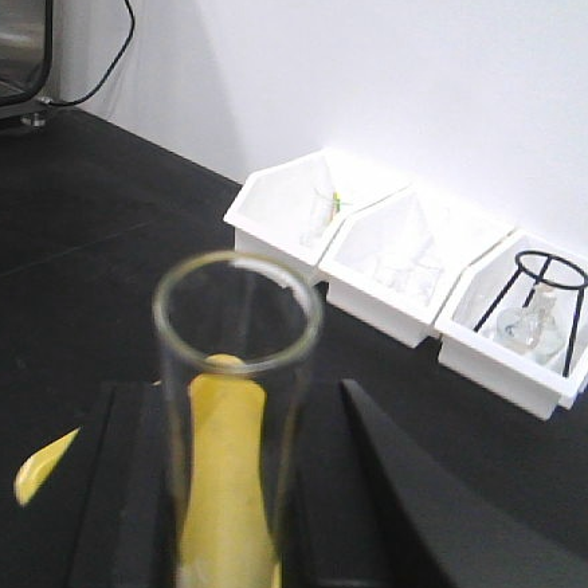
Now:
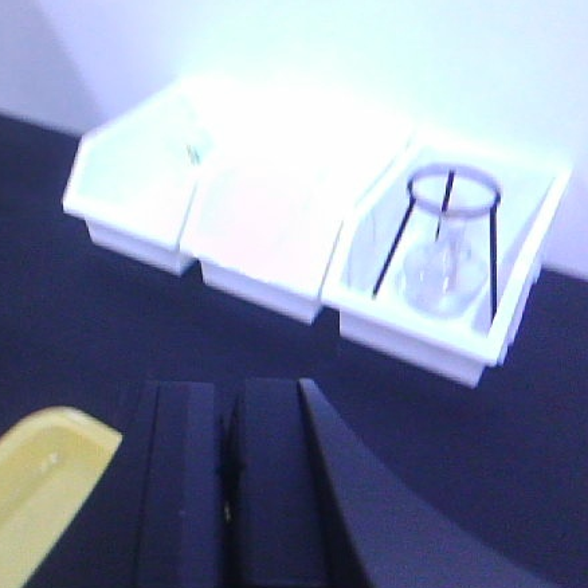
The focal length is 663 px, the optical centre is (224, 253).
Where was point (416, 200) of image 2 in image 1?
[523, 268]
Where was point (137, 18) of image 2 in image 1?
[303, 91]
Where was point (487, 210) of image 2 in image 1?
[578, 287]
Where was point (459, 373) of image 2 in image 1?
[534, 408]
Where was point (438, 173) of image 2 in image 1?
[540, 255]
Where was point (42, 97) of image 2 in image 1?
[196, 137]
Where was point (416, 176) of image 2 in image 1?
[523, 253]
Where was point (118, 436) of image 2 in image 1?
hidden
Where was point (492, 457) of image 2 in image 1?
[557, 470]
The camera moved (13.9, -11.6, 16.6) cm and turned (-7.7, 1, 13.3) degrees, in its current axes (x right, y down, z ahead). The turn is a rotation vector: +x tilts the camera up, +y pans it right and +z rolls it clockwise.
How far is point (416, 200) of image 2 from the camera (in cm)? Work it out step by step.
Same point in image 1: (523, 268)
Lens distortion: small
Corrected for the turn = (523, 268) rotated by (7.7, -1, -13.3) degrees = (498, 111)
Shift in y = 111 − 200 = -89 px
Pixels from centre = 111 − 253 = -142 px
Depth = (focal length × move down − pixels from centre × move ahead) / shift = (663 × (-11.6) − (-142) × 16.6) / (-89) = (-7690.8 − (-2357.2)) / (-89) = -5333.6 / (-89) = 59.9 cm
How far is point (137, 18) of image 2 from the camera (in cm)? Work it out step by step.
Same point in image 1: (303, 91)
Lens distortion: small
Corrected for the turn = (303, 91) rotated by (7.7, -1, -13.3) degrees = (243, -20)
Shift in x = 243 − 137 = 106 px
Pixels from centre = 243 − 224 = 19 px
Depth = (focal length × move right − pixels from centre × move ahead) / shift = (663 × 13.9 − 19 × 16.6) / 106 = (9215.7 − 315.4) / 106 = 8900.3 / 106 = 84.0 cm
